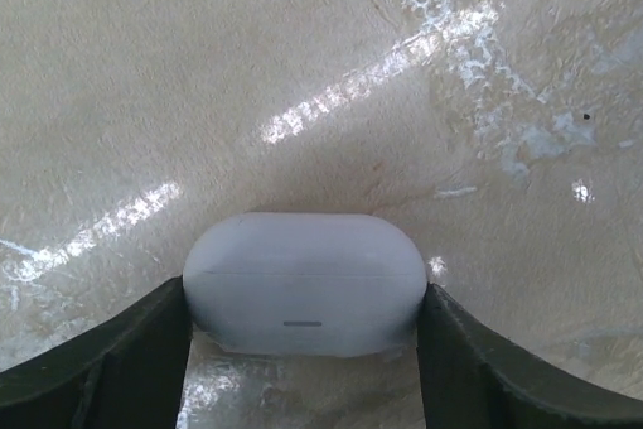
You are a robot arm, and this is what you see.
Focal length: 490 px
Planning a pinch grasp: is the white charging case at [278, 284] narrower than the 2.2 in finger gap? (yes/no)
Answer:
yes
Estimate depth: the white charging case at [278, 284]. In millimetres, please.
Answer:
124 mm
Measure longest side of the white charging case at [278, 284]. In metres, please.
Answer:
0.06 m
